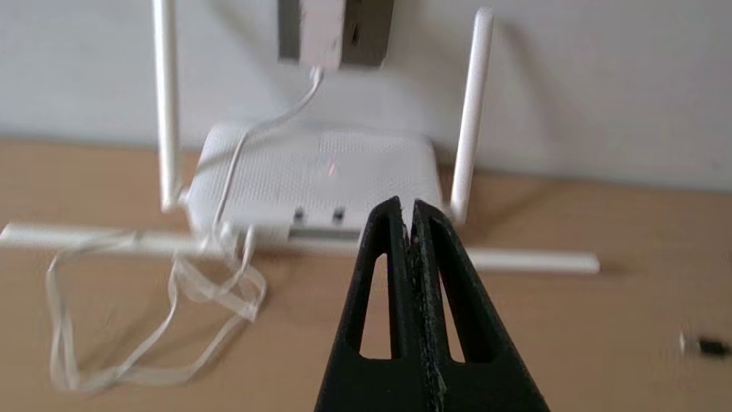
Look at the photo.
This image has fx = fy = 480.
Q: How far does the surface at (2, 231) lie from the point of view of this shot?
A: 405 mm.
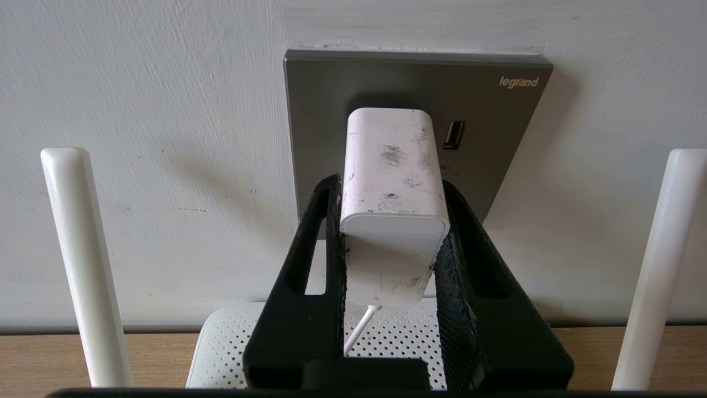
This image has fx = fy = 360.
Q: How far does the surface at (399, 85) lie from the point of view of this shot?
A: 119 mm.
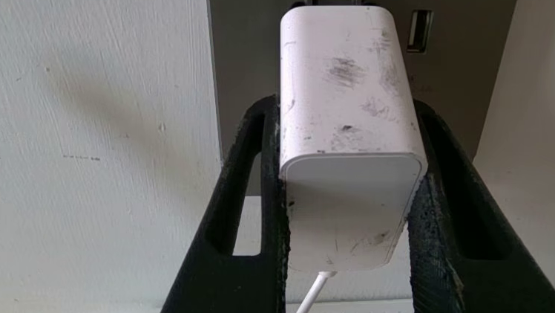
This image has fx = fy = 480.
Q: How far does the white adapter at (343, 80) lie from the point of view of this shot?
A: 106 mm.
